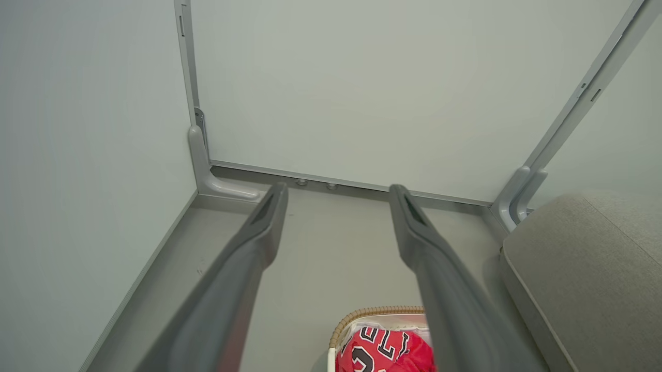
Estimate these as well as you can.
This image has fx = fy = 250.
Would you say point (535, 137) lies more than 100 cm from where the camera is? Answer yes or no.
No
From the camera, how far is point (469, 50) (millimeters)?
541 mm
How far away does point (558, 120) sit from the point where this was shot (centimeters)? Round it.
64 cm
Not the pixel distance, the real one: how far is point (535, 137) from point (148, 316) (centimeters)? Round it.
98 cm
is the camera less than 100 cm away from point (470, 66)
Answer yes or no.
Yes
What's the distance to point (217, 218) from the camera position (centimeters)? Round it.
64 cm
